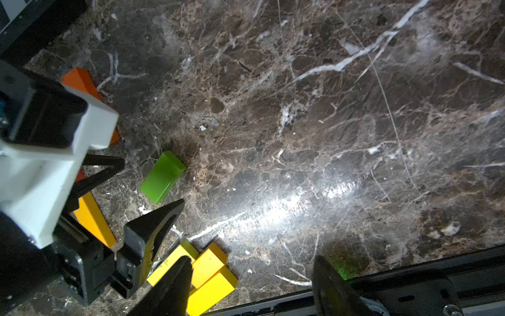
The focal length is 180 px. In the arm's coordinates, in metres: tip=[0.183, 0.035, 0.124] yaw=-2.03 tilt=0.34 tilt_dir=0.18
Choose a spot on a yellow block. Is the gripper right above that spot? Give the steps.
Yellow block: pixel (220, 285)
Where the gripper would land: (272, 187)
Gap right in the image ≈ -0.064 m
Gap up in the image ≈ -0.130 m
Image right, in the arm's axes = (cos(yaw), sin(yaw)) = (cos(-2.03), sin(-2.03)) = (-0.443, -0.896)
Image up, in the arm's axes = (-sin(yaw), cos(yaw)) = (0.896, -0.443)
Move = gap right · image right + gap up · image up = -0.064 · (-0.443, -0.896) + (-0.130) · (0.896, -0.443) = (-0.088, 0.115) m
Goal = tip + move = (0.183, 0.035) + (-0.088, 0.115) = (0.095, 0.150) m
Distance to move = √((-0.088)² + 0.115²) = 0.145 m
Lined up (within 0.02 m)? 0.145 ≥ 0.02, so no
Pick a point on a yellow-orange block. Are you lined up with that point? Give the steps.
Yellow-orange block: pixel (213, 258)
Where the gripper would land: (272, 187)
Gap right in the image ≈ -0.072 m
Gap up in the image ≈ -0.091 m
Image right, in the arm's axes = (cos(yaw), sin(yaw)) = (cos(-2.03), sin(-2.03)) = (-0.443, -0.896)
Image up, in the arm's axes = (-sin(yaw), cos(yaw)) = (0.896, -0.443)
Move = gap right · image right + gap up · image up = -0.072 · (-0.443, -0.896) + (-0.091) · (0.896, -0.443) = (-0.050, 0.105) m
Goal = tip + move = (0.183, 0.035) + (-0.050, 0.105) = (0.133, 0.140) m
Distance to move = √((-0.050)² + 0.105²) = 0.116 m
Lined up (within 0.02 m)? 0.116 ≥ 0.02, so no
